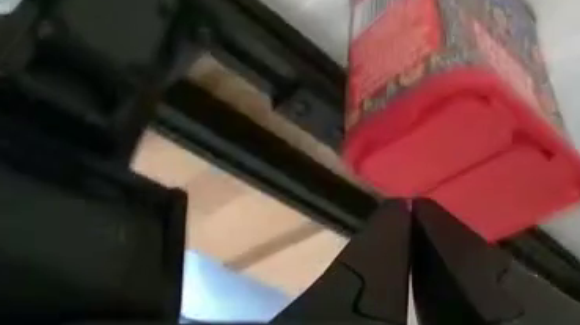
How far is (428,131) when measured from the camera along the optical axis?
11.8cm

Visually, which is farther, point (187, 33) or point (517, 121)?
point (187, 33)

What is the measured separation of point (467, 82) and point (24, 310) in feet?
0.309

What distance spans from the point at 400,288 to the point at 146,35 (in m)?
0.107

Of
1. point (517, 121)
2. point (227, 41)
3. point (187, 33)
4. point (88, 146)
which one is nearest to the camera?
point (517, 121)

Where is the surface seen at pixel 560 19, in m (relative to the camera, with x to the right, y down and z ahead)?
(0.104, -0.055, 0.180)

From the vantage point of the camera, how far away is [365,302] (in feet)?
0.205

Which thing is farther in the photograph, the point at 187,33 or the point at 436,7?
the point at 187,33

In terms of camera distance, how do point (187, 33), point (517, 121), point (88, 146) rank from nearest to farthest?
point (517, 121)
point (88, 146)
point (187, 33)

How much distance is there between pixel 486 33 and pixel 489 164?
1.41 inches

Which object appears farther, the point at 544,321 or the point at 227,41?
the point at 227,41

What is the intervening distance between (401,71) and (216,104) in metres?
0.116

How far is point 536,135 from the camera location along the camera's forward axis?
0.118 m

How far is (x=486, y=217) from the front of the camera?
0.464ft

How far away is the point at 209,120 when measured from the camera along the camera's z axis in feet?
0.732

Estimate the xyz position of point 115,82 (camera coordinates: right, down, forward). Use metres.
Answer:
(-0.044, -0.021, 0.136)

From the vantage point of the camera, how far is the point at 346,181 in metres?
0.261

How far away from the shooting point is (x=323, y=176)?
0.831 ft

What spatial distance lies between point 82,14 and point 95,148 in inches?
1.29

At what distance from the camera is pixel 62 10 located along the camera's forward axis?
0.142 m

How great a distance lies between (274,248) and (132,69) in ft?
0.709

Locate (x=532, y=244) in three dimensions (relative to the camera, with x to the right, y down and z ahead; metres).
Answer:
(0.142, 0.048, 0.284)

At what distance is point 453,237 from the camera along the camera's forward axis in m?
0.082
